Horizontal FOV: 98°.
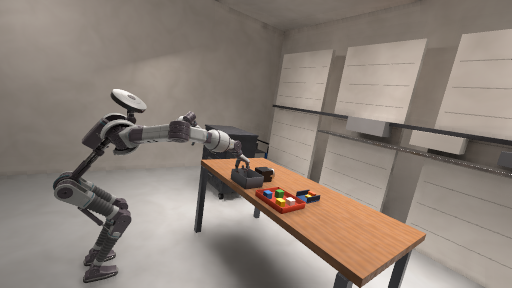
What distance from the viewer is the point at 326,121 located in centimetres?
425.0

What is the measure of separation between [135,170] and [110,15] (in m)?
2.446

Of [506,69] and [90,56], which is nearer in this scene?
[506,69]

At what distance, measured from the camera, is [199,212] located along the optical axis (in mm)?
2384

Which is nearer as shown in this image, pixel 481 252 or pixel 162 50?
pixel 481 252

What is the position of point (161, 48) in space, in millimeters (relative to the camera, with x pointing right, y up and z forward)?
(-1604, 1621, 3765)

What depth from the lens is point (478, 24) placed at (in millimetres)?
2607

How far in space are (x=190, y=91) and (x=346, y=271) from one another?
393.7cm

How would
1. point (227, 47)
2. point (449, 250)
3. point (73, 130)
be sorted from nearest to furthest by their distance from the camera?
point (449, 250) < point (73, 130) < point (227, 47)

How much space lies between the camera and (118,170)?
3789mm

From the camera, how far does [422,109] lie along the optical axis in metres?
3.034

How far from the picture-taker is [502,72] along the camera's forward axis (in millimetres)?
2189

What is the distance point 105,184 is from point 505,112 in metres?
4.821

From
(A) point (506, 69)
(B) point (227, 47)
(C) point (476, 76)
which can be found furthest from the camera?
(B) point (227, 47)

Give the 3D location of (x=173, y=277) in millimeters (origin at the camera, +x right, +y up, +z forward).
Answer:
(-670, -1084, 1801)

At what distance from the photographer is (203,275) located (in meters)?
1.868

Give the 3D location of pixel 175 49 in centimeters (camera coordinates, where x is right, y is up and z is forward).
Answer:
(-141.4, 166.0, 389.6)

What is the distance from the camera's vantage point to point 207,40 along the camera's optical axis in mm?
4185

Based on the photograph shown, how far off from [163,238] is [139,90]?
101.41 inches

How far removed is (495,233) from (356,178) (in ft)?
4.874

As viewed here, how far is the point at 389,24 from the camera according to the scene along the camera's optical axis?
133.04 inches

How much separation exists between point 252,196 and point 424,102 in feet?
9.370

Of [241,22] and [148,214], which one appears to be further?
[241,22]
